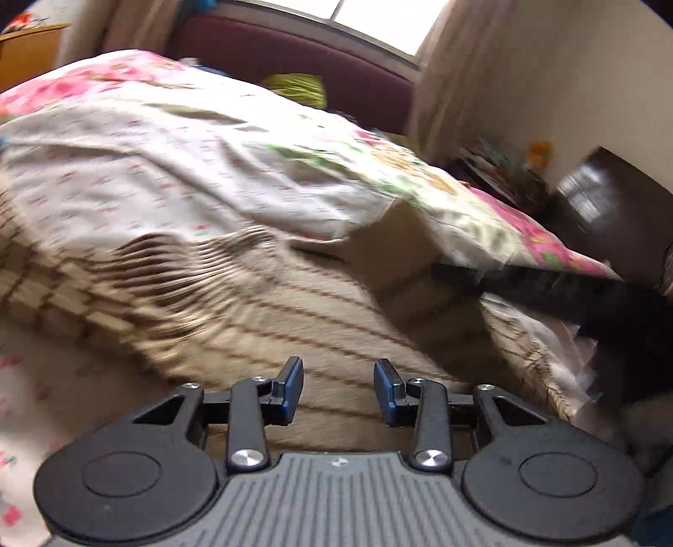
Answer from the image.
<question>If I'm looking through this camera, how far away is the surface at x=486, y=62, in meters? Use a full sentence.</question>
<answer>The depth of the surface at x=486, y=62 is 1.444 meters.</answer>
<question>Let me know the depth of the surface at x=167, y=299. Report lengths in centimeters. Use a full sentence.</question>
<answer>The surface at x=167, y=299 appears at a camera distance of 17.2 centimeters.</answer>
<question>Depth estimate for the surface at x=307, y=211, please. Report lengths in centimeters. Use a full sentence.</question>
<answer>The distance from the camera to the surface at x=307, y=211 is 34.7 centimeters.</answer>
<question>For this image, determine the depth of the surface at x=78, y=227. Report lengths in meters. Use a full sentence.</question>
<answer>The depth of the surface at x=78, y=227 is 0.175 meters.</answer>
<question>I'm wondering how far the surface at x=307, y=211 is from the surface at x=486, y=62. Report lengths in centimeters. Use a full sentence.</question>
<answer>The segment joining the surface at x=486, y=62 and the surface at x=307, y=211 has a length of 202.2 centimeters.</answer>
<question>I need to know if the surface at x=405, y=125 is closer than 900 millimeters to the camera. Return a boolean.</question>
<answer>false</answer>
